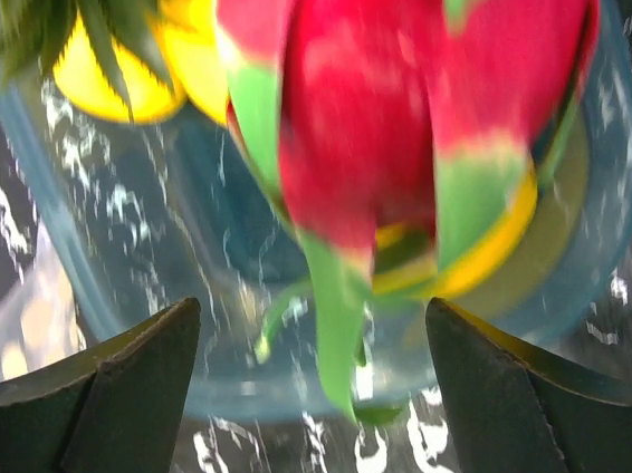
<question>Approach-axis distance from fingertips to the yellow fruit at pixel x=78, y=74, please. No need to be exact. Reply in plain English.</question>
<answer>Around 0.13 metres to go.</answer>
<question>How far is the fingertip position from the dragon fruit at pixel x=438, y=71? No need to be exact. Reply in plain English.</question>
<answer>approx 0.08 metres</answer>
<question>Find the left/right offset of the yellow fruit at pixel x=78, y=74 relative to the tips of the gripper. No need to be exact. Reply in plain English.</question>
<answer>0.12 metres to the left.</answer>
